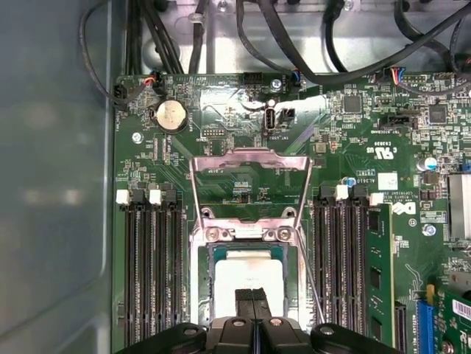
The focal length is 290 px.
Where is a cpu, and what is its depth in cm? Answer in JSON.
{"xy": [246, 274], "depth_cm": 18.5}
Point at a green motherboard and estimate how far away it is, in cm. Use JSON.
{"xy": [220, 125], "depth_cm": 19.8}
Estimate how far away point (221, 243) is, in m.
0.189
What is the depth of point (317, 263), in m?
0.190
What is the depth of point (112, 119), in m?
0.198
